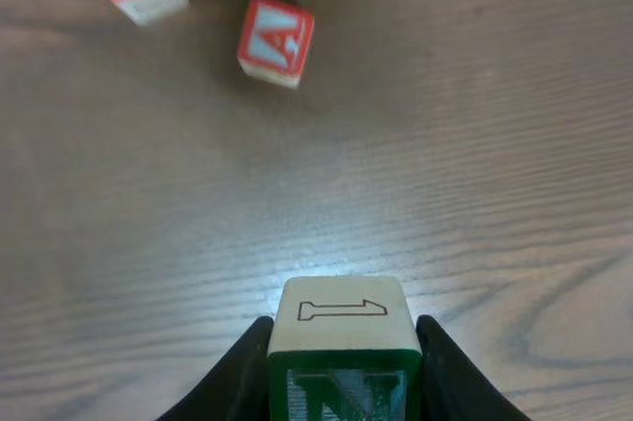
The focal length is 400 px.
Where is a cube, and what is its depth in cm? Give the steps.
Pixel: (275, 40)
Opposite edges: (242, 33), (307, 50)
Apparent span = √((307 - 242)² + (50 - 33)²) = 67 px
Physical span ≈ 3.1 cm
Distance = focal length · physical span / apparent span = 400 · 3.1 / 67 = 18.5 cm
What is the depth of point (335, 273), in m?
0.234
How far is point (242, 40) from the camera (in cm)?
18.3
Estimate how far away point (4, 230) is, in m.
0.206
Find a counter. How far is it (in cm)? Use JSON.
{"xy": [533, 198], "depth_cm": 24.5}
